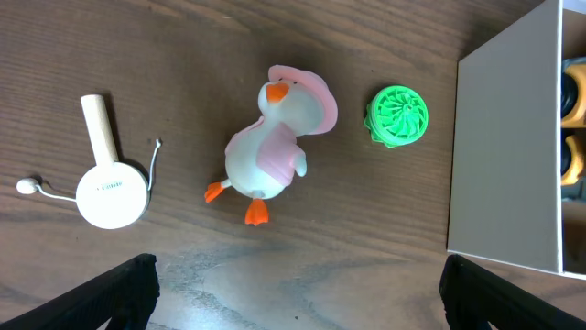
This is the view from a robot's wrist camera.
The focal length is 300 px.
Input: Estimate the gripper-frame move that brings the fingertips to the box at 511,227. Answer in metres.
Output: You'd move 0.150 m right, 0.056 m down and 0.094 m forward.
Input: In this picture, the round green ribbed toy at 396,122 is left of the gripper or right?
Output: I'd say right.
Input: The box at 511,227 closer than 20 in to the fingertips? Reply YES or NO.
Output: YES
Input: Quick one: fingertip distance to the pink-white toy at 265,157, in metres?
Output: Estimated at 0.119 m.
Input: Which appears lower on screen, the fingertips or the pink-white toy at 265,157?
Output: The fingertips are lower in the image.
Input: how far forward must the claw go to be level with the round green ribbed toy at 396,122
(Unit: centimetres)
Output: Close to 17.2 cm.
